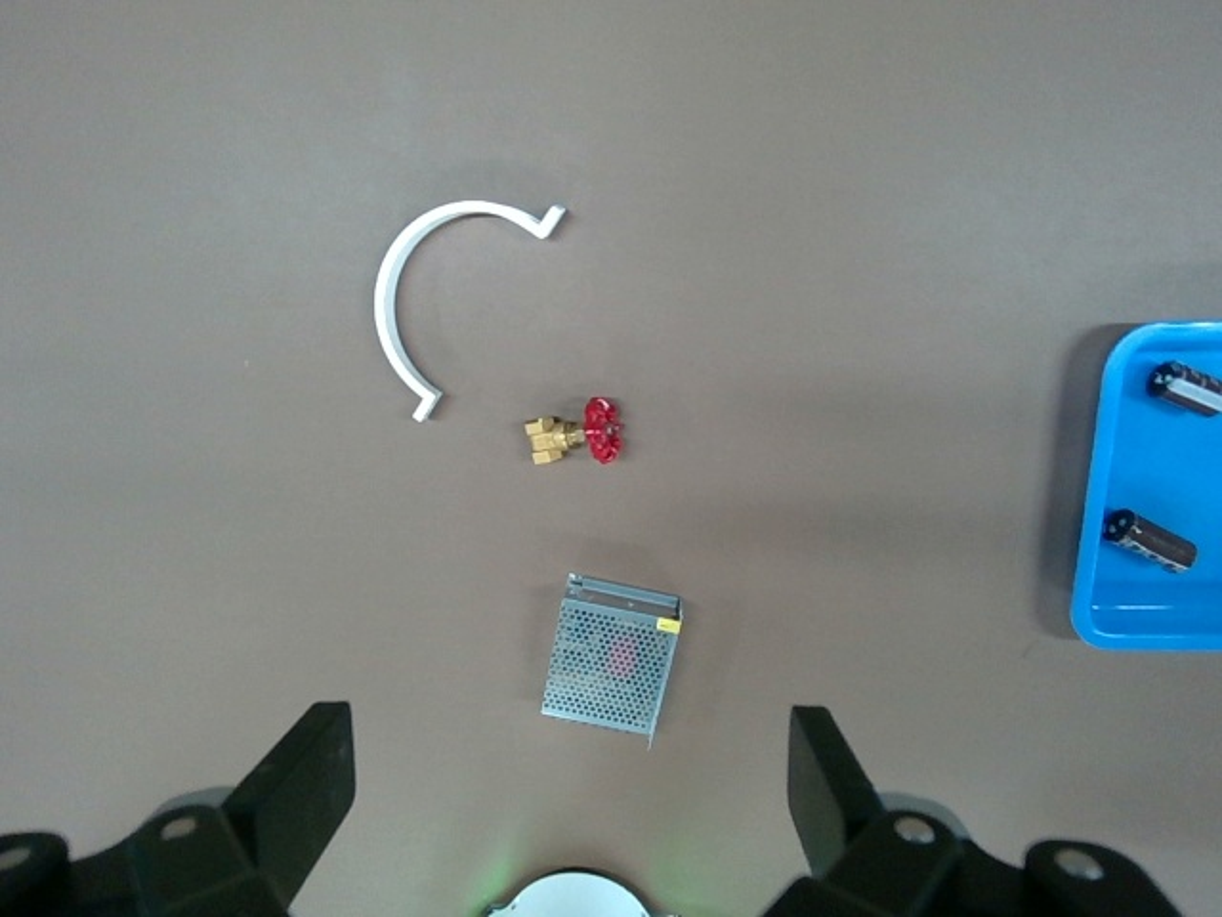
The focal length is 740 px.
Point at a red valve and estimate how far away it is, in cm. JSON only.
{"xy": [604, 440], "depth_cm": 56.8}
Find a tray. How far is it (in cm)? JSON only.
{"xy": [1156, 459], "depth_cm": 58.8}
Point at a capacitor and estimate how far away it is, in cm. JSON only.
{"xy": [1127, 530], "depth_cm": 58.0}
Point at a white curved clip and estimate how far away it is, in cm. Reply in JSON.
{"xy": [401, 249], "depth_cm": 56.4}
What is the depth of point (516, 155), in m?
0.562
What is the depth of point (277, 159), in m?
0.571
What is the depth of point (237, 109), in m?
0.563
